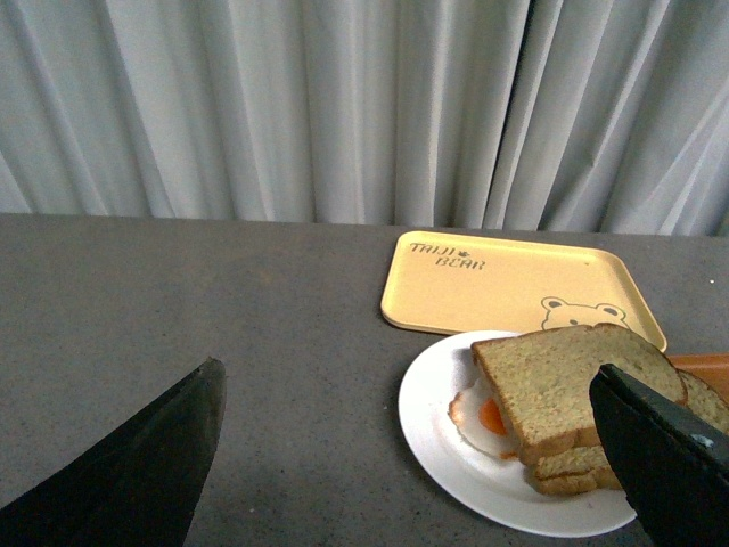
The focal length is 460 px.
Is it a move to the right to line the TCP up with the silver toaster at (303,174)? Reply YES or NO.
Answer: No silver toaster in this image.
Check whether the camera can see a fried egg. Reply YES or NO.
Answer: YES.
